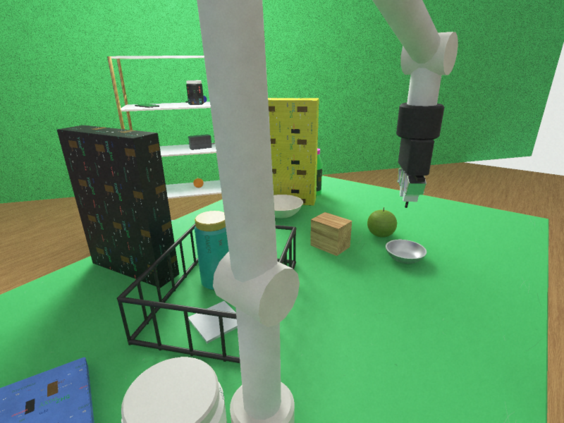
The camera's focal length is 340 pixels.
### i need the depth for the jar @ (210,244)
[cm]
59.9

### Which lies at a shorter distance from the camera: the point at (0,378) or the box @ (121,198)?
point at (0,378)

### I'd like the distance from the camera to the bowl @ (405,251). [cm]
75.8

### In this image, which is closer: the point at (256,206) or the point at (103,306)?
point at (256,206)

